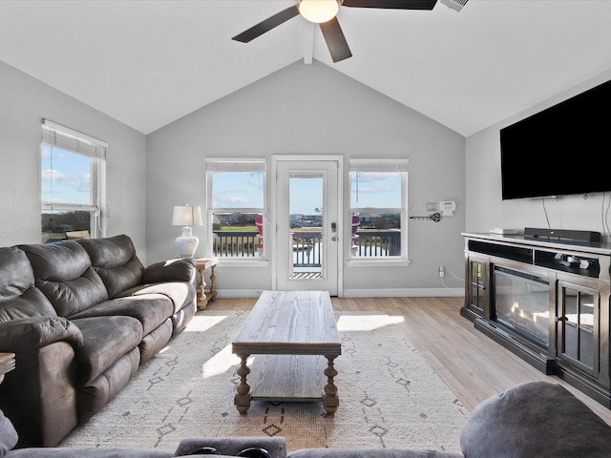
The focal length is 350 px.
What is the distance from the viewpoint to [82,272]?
9.70 ft

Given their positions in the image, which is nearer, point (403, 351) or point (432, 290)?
point (403, 351)

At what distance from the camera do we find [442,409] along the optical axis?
7.03ft

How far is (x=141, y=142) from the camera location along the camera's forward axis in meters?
4.87

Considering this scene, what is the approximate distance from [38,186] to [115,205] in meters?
1.23

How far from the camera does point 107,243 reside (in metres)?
3.45

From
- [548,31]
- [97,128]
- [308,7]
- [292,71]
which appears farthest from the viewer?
[292,71]

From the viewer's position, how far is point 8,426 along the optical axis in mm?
1060

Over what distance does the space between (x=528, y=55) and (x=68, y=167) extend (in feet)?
14.6

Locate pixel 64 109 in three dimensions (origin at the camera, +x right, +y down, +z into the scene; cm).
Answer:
(-231, -115, 336)

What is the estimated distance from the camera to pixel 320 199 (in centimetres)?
506

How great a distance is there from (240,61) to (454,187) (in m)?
3.39

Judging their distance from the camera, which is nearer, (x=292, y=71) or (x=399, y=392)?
(x=399, y=392)

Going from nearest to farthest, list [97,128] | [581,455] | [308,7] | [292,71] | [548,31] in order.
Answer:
[581,455] → [308,7] → [548,31] → [97,128] → [292,71]

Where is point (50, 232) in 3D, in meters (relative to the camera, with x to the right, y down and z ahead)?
(-2.40, 0.03, 3.29)

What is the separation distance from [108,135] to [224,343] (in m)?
2.78

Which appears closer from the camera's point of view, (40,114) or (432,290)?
(40,114)

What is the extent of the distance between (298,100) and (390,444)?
437 centimetres

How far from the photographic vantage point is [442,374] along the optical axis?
2631 mm

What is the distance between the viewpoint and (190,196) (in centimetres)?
502

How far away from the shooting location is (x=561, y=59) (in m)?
2.89

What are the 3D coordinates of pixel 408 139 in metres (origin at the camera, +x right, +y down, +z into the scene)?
(1.48, -1.29, 5.05)

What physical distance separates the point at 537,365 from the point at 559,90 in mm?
2466
